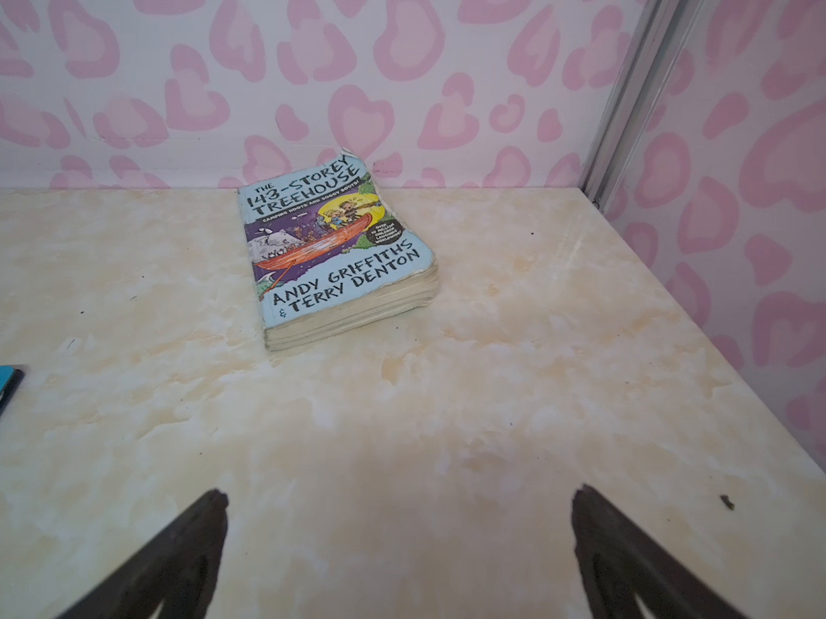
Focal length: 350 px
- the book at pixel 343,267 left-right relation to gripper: left
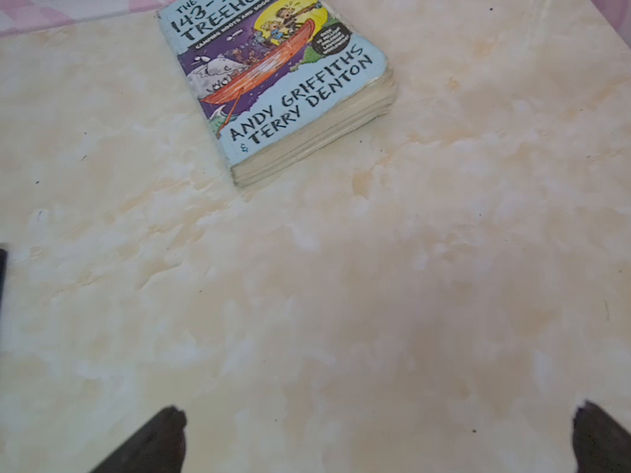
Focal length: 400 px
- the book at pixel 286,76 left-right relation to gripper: left
